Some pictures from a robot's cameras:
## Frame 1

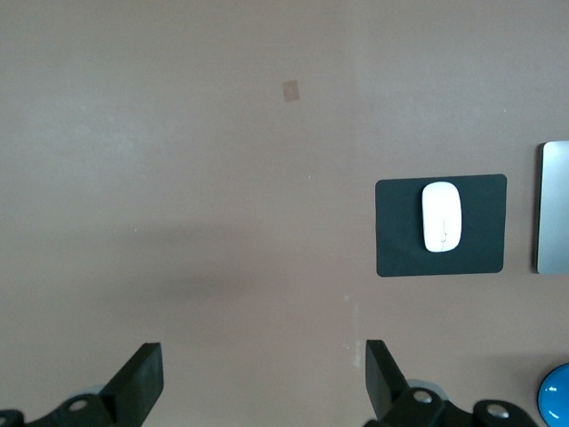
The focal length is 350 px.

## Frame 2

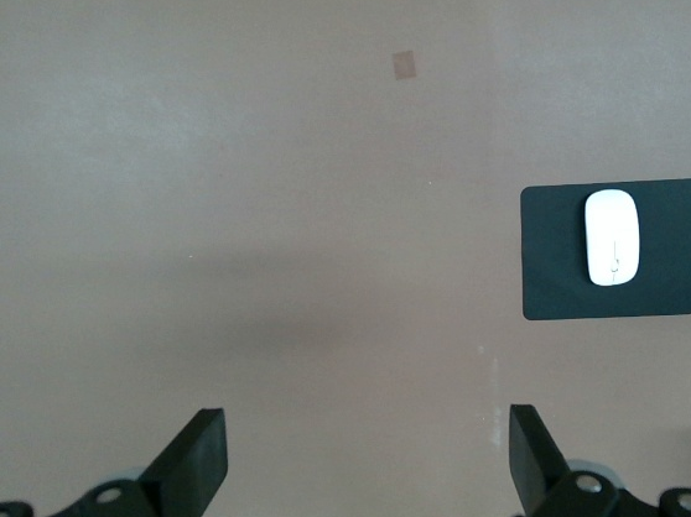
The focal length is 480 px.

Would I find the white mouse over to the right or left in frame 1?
right

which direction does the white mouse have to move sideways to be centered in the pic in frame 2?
left

